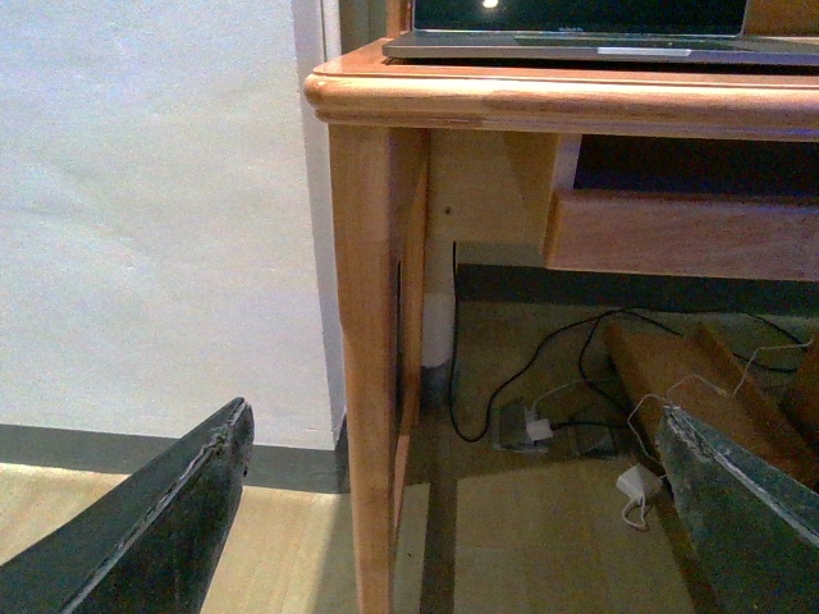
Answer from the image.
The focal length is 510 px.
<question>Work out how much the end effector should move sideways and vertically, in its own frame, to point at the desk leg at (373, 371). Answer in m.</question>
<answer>left by 0.036 metres / down by 0.165 metres</answer>
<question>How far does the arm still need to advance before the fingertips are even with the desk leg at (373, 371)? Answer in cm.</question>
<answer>around 23.9 centimetres</answer>
